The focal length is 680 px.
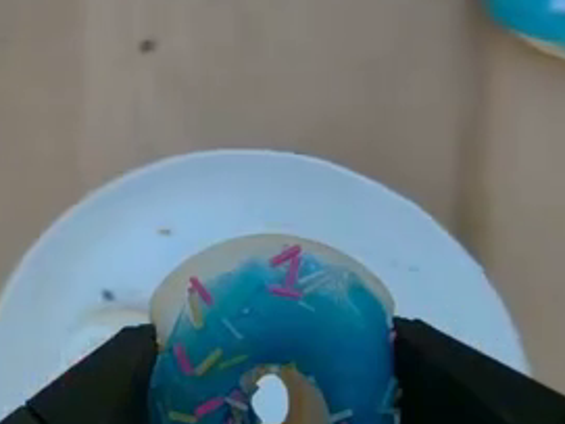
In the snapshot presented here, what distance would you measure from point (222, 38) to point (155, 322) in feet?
0.56

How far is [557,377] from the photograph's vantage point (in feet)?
0.83

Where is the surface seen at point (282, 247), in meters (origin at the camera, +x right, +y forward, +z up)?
(0.000, 0.100, -0.005)

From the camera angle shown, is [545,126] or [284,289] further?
[545,126]

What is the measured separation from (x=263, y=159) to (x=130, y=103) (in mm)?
60

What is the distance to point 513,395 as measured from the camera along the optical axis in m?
0.08

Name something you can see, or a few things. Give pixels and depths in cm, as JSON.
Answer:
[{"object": "white plate", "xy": [155, 234], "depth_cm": 25.0}, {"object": "small blue sprinkled donut", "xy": [265, 406], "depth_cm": 9.2}]

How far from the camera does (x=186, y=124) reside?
25.2 cm

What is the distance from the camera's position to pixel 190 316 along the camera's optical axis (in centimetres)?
9.5

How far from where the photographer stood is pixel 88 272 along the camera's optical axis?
250 millimetres

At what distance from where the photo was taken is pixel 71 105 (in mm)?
252

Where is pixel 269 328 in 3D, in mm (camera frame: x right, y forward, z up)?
(-2, 93, -16)

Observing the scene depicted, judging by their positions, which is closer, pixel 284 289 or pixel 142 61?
pixel 284 289

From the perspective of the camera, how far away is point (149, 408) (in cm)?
9.0

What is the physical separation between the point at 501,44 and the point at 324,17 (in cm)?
6.3

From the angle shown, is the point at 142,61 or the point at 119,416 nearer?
the point at 119,416

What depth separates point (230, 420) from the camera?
9.1 centimetres

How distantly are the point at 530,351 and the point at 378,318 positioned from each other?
0.17 meters
